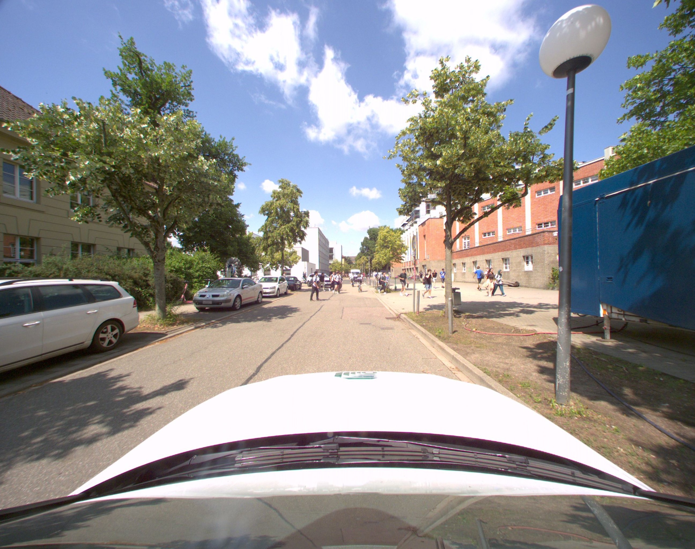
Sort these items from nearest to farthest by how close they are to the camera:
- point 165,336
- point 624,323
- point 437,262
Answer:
point 624,323, point 165,336, point 437,262

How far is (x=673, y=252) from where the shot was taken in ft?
12.4

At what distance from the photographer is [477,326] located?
6.62 m

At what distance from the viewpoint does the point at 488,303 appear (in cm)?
1180

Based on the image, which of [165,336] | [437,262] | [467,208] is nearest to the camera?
[165,336]

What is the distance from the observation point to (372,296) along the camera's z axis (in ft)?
59.8

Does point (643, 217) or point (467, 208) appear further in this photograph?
point (467, 208)

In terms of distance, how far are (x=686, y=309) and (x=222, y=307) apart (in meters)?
12.0

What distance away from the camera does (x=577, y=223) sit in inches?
212

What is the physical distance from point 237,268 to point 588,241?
1001 inches

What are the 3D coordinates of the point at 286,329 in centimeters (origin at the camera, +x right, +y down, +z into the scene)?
(-189, 161, 747)

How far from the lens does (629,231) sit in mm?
4366

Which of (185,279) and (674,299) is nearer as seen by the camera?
(674,299)

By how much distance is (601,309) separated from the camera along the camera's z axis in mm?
4945

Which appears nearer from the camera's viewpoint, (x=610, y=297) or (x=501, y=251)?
(x=610, y=297)

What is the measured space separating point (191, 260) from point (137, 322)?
1100cm

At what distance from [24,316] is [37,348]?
52cm

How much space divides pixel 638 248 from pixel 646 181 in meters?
1.04

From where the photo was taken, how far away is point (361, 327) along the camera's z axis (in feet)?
25.6

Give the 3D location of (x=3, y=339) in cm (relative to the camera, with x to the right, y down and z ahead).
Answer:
(-486, 91, 362)

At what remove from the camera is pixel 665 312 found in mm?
3865

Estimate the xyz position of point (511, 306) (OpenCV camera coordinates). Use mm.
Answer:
(6555, 1353, 10686)

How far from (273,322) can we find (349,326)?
2600mm
